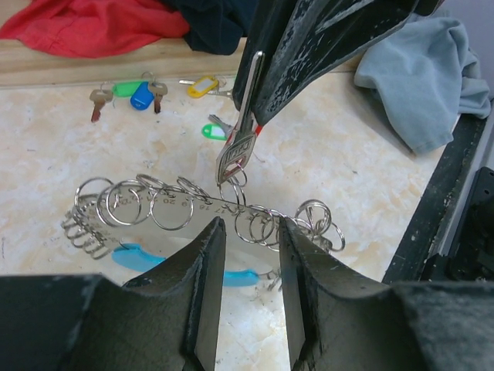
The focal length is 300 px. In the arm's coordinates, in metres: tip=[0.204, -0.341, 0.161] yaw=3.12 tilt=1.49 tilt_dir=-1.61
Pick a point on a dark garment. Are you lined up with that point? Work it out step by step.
Dark garment: pixel (218, 22)
Spot straight below the gripper: (224, 302)
Error right in the picture: about -0.032 m
Error up in the picture: about 0.244 m
Picture right, in the arm's axes = (cos(yaw), sin(yaw)) = (cos(3.12), sin(3.12)) = (-1.000, 0.022)
Picture up, in the arm's axes = (-sin(yaw), cos(yaw)) = (-0.022, -1.000)
Move = error right * picture right + error up * picture up = -0.032 * (-1.000, 0.022) + 0.244 * (-0.022, -1.000) = (0.027, -0.245) m
Target = tip + move = (0.204, -0.341) + (0.027, -0.245) = (0.231, -0.586) m
Length of the move = sqrt(0.027^2 + (-0.245)^2) = 0.246 m
Lined up (within 0.02 m)? 0.246 >= 0.02, so no
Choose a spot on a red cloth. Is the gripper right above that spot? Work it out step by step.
Red cloth: pixel (86, 28)
Spot straight below the gripper: (224, 302)
Error right in the picture: about -0.169 m
Error up in the picture: about 0.246 m
Picture right, in the arm's axes = (cos(yaw), sin(yaw)) = (cos(3.12), sin(3.12)) = (-1.000, 0.022)
Picture up, in the arm's axes = (-sin(yaw), cos(yaw)) = (-0.022, -1.000)
Move = error right * picture right + error up * picture up = -0.169 * (-1.000, 0.022) + 0.246 * (-0.022, -1.000) = (0.164, -0.250) m
Target = tip + move = (0.204, -0.341) + (0.164, -0.250) = (0.368, -0.591) m
Length of the move = sqrt(0.164^2 + (-0.250)^2) = 0.299 m
Lined up (within 0.02 m)? 0.299 >= 0.02, so no
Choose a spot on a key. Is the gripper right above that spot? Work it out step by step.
Key: pixel (100, 96)
Spot straight below the gripper: (224, 302)
Error right in the picture: about -0.164 m
Error up in the picture: about 0.224 m
Picture right, in the arm's axes = (cos(yaw), sin(yaw)) = (cos(3.12), sin(3.12)) = (-1.000, 0.022)
Picture up, in the arm's axes = (-sin(yaw), cos(yaw)) = (-0.022, -1.000)
Move = error right * picture right + error up * picture up = -0.164 * (-1.000, 0.022) + 0.224 * (-0.022, -1.000) = (0.159, -0.228) m
Target = tip + move = (0.204, -0.341) + (0.159, -0.228) = (0.363, -0.569) m
Length of the move = sqrt(0.159^2 + (-0.228)^2) = 0.278 m
Lined up (within 0.02 m)? 0.278 >= 0.02, so no
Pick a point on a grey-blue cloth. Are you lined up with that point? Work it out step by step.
Grey-blue cloth: pixel (422, 69)
Spot straight below the gripper: (224, 302)
Error right in the picture: about 0.255 m
Error up in the picture: about 0.312 m
Picture right, in the arm's axes = (cos(yaw), sin(yaw)) = (cos(3.12), sin(3.12)) = (-1.000, 0.022)
Picture up, in the arm's axes = (-sin(yaw), cos(yaw)) = (-0.022, -1.000)
Move = error right * picture right + error up * picture up = 0.255 * (-1.000, 0.022) + 0.312 * (-0.022, -1.000) = (-0.262, -0.306) m
Target = tip + move = (0.204, -0.341) + (-0.262, -0.306) = (-0.058, -0.647) m
Length of the move = sqrt((-0.262)^2 + (-0.306)^2) = 0.403 m
Lined up (within 0.02 m)? 0.403 >= 0.02, so no
